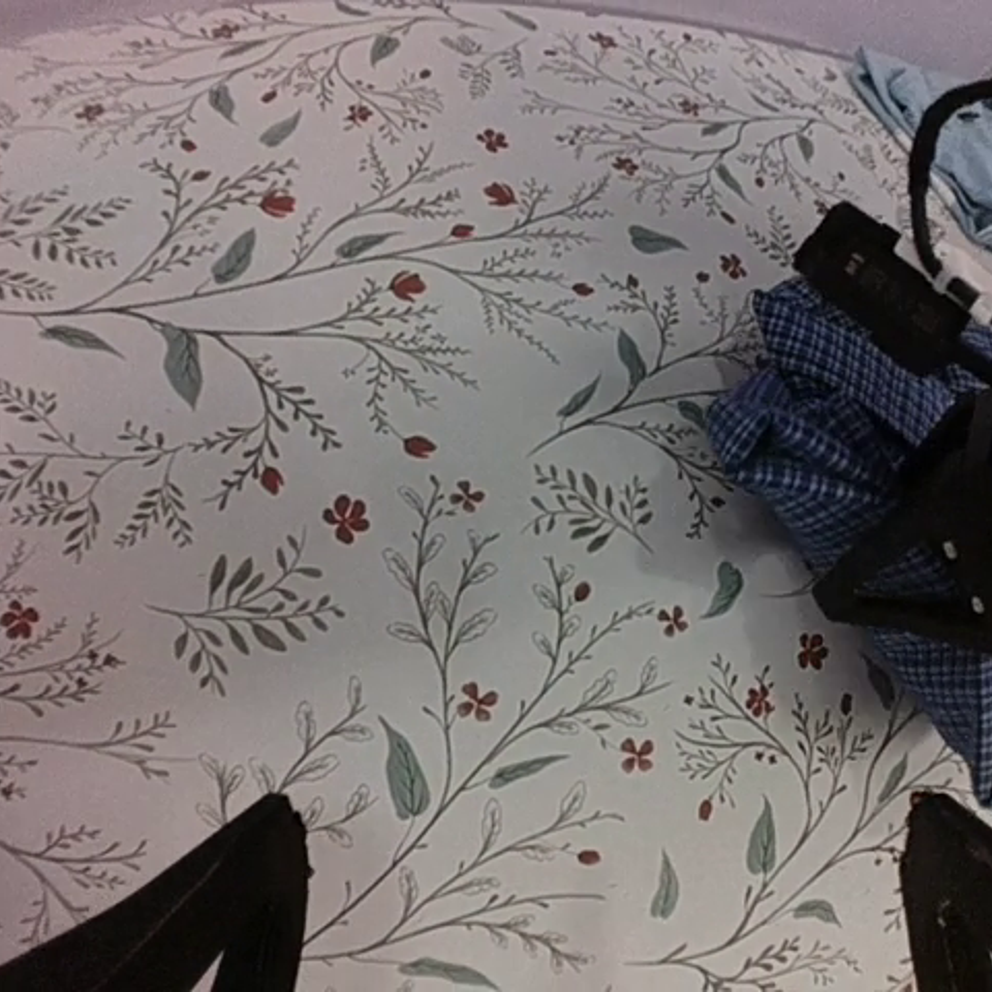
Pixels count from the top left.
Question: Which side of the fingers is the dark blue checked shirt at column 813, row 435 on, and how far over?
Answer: Right: 7.7 cm.

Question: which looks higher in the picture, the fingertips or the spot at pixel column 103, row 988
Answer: The fingertips.

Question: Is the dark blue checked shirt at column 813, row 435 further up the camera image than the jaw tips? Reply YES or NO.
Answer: YES.

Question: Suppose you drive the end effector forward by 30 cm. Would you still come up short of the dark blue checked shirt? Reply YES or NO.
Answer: NO.

